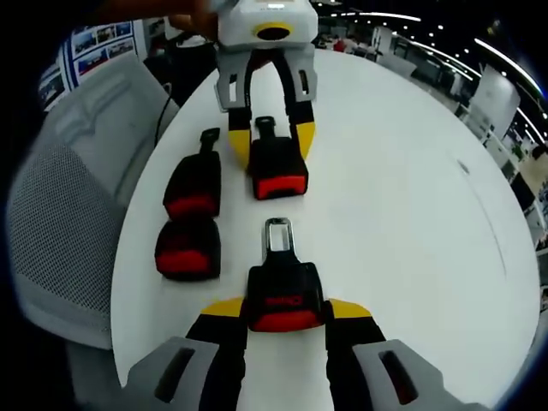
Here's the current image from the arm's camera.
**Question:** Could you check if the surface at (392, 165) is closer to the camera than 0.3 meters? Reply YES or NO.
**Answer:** YES

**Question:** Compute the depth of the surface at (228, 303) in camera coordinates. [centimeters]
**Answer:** 9 centimeters

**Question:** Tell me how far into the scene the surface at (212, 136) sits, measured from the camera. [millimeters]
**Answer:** 230 millimeters

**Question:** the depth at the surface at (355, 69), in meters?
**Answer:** 0.59 meters

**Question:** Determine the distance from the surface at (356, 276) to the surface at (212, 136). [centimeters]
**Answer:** 25 centimeters

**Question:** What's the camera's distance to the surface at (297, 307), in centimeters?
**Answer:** 10 centimeters

